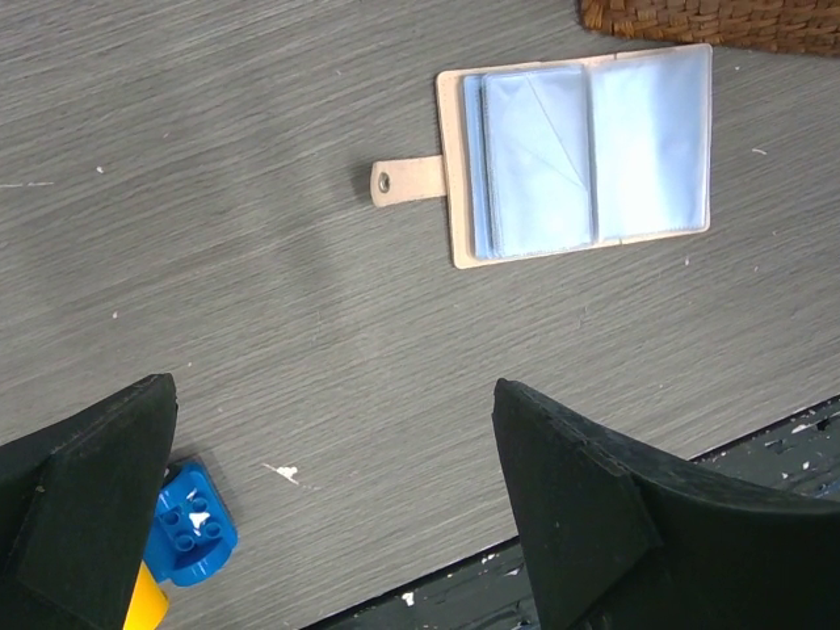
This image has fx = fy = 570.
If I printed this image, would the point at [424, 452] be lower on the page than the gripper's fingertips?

Yes.

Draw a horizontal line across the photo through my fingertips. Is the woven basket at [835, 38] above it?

Yes.

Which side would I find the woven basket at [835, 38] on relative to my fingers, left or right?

Right.

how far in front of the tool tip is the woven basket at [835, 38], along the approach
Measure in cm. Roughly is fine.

Around 23 centimeters.

